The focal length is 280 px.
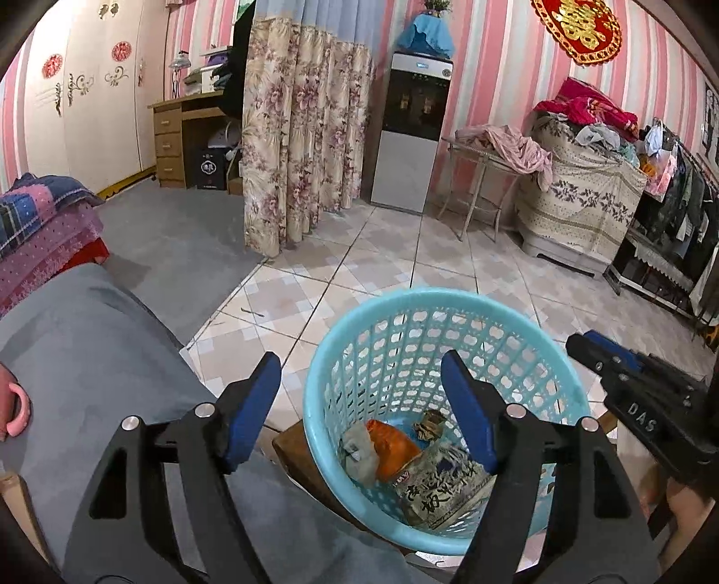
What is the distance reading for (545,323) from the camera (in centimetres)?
102.9

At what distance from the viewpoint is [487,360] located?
294 mm

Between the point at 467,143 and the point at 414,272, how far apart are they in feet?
2.524

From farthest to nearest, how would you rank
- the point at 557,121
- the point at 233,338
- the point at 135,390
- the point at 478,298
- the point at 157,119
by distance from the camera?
the point at 157,119, the point at 557,121, the point at 233,338, the point at 478,298, the point at 135,390

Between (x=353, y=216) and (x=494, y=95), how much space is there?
1304mm

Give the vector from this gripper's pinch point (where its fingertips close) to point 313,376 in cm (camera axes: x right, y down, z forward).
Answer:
(-3.2, 2.8, 5.4)

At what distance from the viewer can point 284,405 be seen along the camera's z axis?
656 mm

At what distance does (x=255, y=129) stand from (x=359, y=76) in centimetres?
66.8

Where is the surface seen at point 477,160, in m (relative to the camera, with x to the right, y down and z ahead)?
(0.638, -0.678, 1.294)

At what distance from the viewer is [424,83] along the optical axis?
1.242 m

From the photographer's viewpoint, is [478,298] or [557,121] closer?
[478,298]

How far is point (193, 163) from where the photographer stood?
1.672m

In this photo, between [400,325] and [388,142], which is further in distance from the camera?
[388,142]

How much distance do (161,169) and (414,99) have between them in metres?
1.973

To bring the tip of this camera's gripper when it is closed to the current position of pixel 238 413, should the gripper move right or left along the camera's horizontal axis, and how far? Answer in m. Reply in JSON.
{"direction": "left", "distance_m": 0.038}

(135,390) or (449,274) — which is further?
(449,274)

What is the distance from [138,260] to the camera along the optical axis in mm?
1028

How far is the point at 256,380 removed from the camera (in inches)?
3.71

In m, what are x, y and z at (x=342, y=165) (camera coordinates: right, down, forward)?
(-0.083, -0.599, 1.289)

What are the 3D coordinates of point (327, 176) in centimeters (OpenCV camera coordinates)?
(-15.6, -54.3, 130.0)

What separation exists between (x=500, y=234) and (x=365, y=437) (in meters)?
1.783

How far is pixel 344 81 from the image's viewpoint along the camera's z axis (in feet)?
3.313

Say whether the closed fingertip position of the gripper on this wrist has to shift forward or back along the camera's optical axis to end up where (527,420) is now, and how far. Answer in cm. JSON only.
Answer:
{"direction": "back", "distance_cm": 6.1}

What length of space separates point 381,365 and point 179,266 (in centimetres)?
110.4

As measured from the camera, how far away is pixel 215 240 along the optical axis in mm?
1216

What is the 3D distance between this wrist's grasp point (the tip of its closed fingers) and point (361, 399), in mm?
209

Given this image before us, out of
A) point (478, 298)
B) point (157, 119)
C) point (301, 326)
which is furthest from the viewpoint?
point (157, 119)
